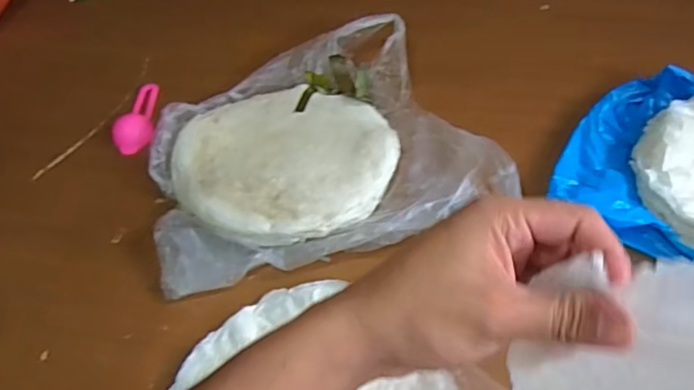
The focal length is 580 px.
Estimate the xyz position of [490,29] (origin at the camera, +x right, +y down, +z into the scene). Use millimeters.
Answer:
(176, -203, 705)

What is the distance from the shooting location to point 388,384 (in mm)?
418

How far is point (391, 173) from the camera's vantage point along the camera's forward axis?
53.4 cm

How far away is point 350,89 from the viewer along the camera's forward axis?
2.034 ft

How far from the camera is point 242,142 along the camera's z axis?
1.858 feet

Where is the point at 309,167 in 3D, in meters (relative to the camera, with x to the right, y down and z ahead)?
(-0.036, -0.026, 0.542)

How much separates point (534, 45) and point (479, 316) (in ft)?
1.656

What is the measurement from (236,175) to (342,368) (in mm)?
306

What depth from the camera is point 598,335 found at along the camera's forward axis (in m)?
0.248

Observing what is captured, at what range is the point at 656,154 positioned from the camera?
512mm

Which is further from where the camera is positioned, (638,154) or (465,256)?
(638,154)

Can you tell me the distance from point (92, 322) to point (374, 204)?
25.9 centimetres

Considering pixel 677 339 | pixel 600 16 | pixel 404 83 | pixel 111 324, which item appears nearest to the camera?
pixel 677 339

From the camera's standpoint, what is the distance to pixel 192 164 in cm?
56.0

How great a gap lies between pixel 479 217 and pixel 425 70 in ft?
1.384

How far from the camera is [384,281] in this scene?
0.271m

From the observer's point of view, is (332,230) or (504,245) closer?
(504,245)

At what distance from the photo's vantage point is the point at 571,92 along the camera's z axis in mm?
610

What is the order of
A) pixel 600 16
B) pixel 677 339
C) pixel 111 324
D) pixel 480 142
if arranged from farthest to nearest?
pixel 600 16 → pixel 480 142 → pixel 111 324 → pixel 677 339

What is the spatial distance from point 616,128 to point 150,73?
532 millimetres

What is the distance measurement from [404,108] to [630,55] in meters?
0.271

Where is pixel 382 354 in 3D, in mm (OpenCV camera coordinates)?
(16, 73, 263)

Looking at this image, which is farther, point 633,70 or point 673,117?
point 633,70
